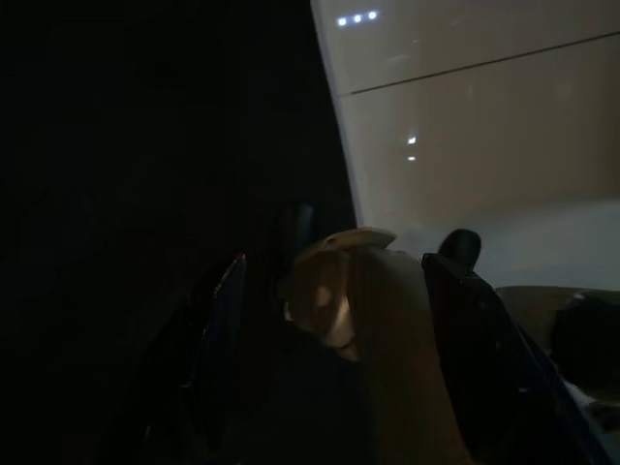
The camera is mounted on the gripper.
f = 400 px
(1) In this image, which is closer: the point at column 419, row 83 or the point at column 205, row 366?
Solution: the point at column 205, row 366
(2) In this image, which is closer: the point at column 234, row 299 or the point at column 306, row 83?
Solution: the point at column 234, row 299
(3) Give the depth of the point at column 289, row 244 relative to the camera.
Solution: 59.8 cm
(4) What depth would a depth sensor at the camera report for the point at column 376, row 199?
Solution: 65.4 cm
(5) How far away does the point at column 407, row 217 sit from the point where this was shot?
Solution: 66.7 cm
